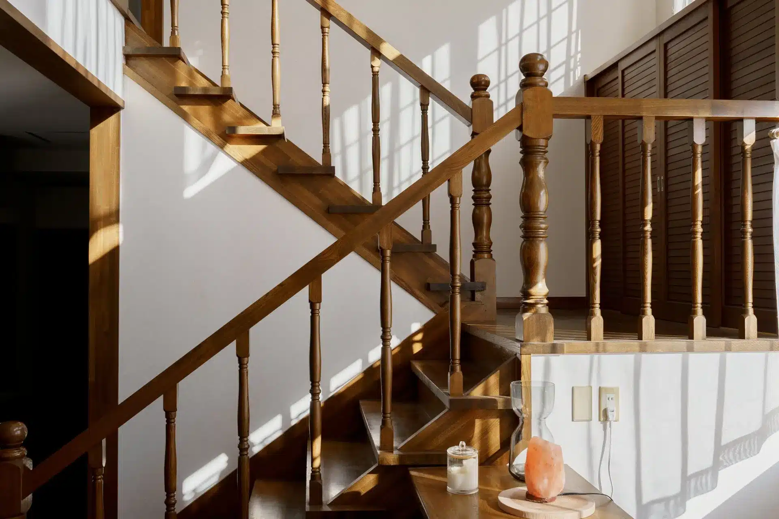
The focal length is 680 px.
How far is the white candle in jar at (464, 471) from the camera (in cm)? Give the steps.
Edge pixels: (462, 441), (463, 494)
Physical size ~ 14.8 cm
Size in pixels = sqrt((463 - 462)**2 + (494 - 441)**2) = 53 px
Depth = focal length * physical size / size in pixels = 680 * 14.8 / 53 = 189.9 cm
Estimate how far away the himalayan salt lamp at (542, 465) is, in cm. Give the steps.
Edge pixels: (544, 439), (544, 502)
Physical size ~ 16.1 cm
Size in pixels = 502 - 439 = 63 px
Depth = focal length * physical size / size in pixels = 680 * 16.1 / 63 = 173.8 cm
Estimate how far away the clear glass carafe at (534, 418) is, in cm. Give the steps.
Edge pixels: (527, 380), (524, 480)
Physical size ~ 28.5 cm
Size in pixels = sqrt((527 - 524)**2 + (480 - 380)**2) = 100 px
Depth = focal length * physical size / size in pixels = 680 * 28.5 / 100 = 193.8 cm
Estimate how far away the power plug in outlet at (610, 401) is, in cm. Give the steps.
Edge pixels: (609, 387), (609, 421)
Physical size ~ 11.0 cm
Size in pixels = 421 - 387 = 34 px
Depth = focal length * physical size / size in pixels = 680 * 11.0 / 34 = 220.0 cm
